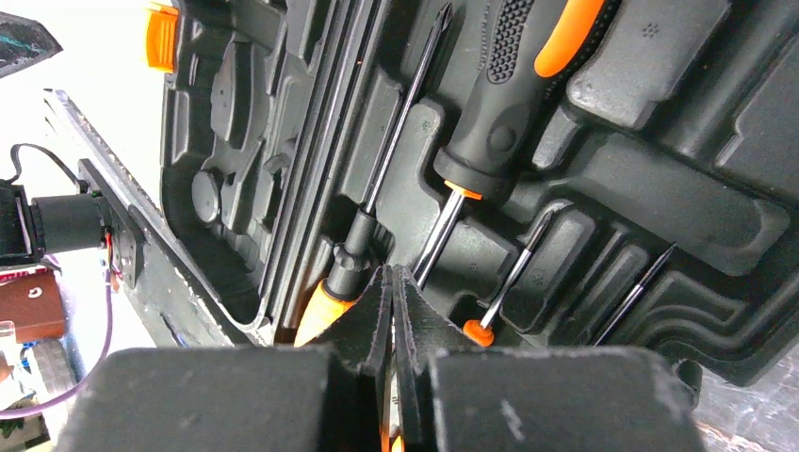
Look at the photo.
In the image, to move the small screwdriver seen at (x=636, y=291) to the case seen at (x=661, y=145), is the direction down or up?
up
To place the large screwdriver seen at (x=545, y=35) at the case seen at (x=661, y=145), would a person move it down or up in the picture?
down
Need to move the gripper away from the case seen at (x=661, y=145) — which way sideways should it go?
left
For the large screwdriver seen at (x=545, y=35) to end up horizontally centred in the image, which way sideways does it need to move?
left
Which side of the gripper jaws is the small screwdriver seen at (x=636, y=291) on in the image, right or left?
right
